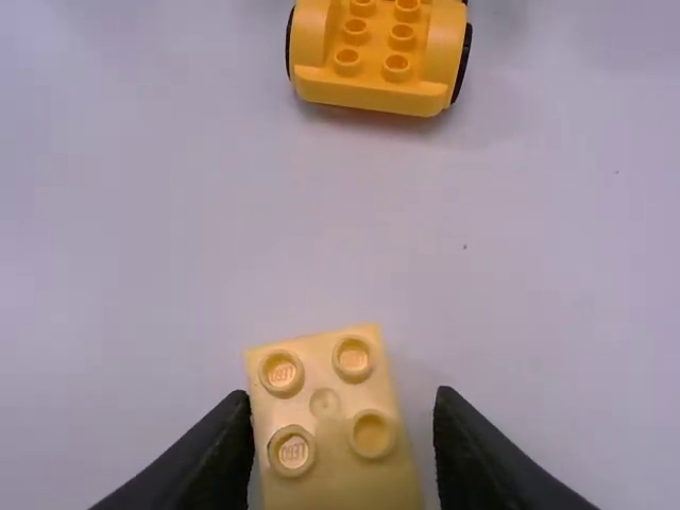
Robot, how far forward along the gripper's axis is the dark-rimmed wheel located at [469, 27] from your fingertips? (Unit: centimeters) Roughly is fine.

8 cm

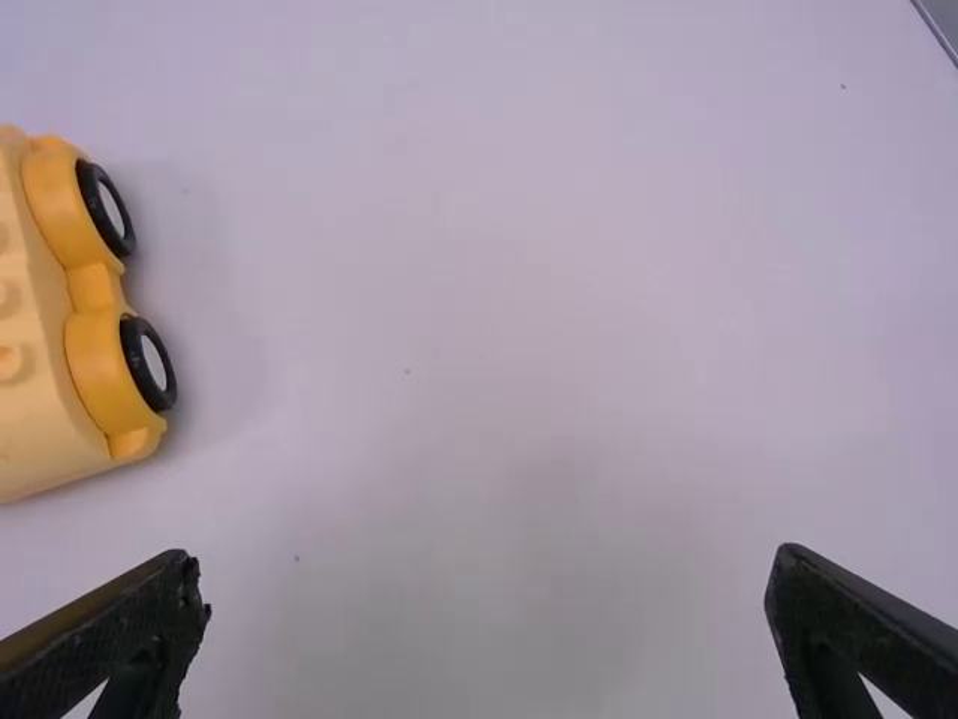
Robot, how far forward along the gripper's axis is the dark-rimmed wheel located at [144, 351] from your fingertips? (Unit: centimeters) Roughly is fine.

6 cm

